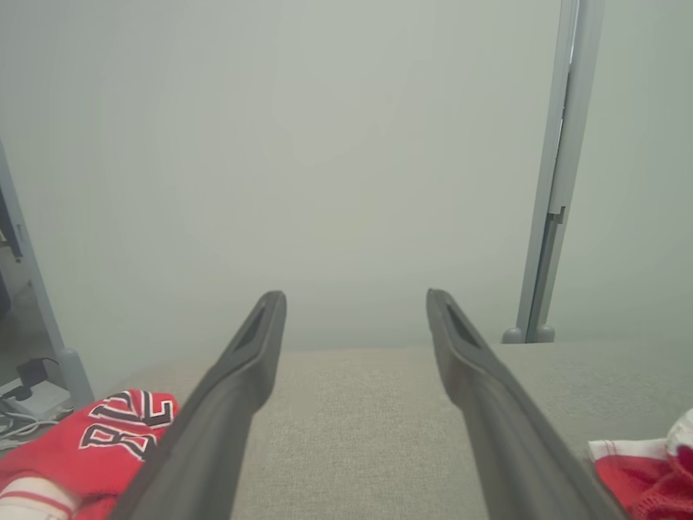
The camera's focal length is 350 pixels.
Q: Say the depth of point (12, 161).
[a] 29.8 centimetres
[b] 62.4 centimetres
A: b
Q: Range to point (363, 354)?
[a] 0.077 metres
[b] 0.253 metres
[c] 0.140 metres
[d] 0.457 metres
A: d
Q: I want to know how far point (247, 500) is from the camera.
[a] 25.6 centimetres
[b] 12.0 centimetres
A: a
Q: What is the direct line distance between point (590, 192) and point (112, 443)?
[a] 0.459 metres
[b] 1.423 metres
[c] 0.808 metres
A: c
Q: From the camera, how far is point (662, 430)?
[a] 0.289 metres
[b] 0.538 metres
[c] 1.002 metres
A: a
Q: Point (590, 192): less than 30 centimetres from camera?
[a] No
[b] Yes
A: a
